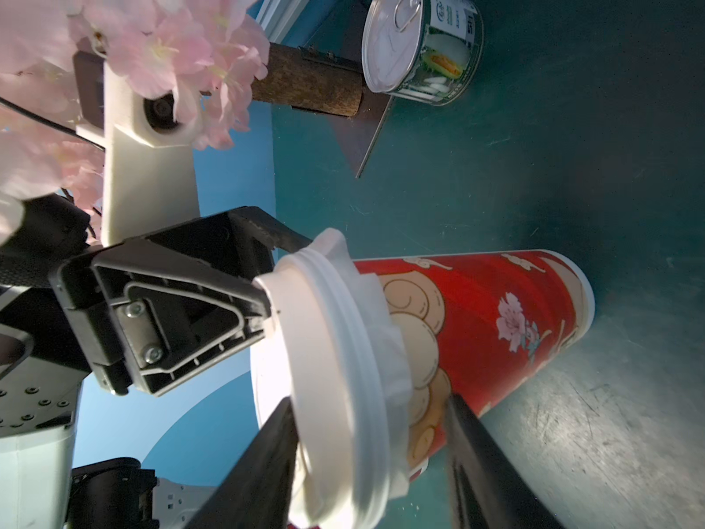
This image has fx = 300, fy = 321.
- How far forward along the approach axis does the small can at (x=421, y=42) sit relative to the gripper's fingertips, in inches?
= 7.0
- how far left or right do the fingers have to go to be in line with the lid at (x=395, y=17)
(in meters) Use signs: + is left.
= -0.021
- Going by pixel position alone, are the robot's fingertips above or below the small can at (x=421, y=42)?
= below
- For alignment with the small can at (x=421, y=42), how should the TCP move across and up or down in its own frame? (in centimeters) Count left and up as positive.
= [-3.7, 11.7]
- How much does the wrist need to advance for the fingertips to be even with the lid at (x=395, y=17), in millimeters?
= 208
